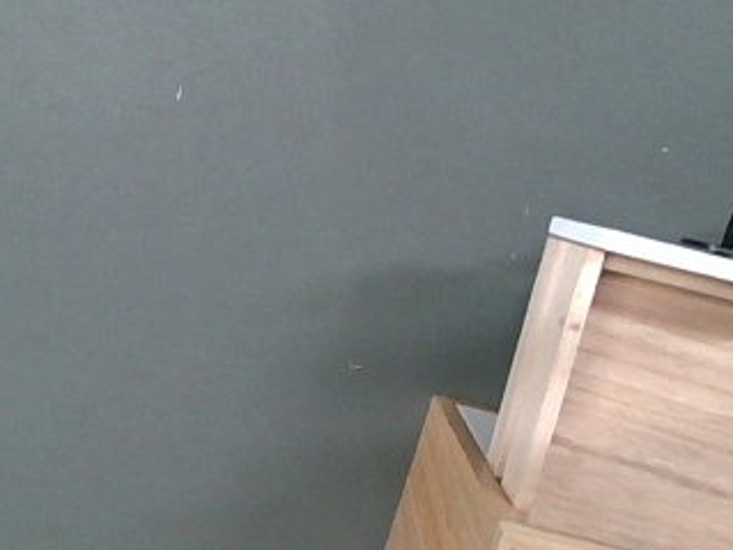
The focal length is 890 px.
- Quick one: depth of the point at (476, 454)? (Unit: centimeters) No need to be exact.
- Around 49 centimeters.
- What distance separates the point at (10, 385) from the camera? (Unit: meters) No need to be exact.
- Around 0.57 meters.
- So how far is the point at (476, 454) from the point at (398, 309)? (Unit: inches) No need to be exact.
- Around 5 inches.
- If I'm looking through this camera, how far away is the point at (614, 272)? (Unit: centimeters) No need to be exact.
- Around 46 centimeters.
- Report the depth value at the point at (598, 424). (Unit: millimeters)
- Around 470 millimeters.
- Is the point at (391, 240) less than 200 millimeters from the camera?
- No.
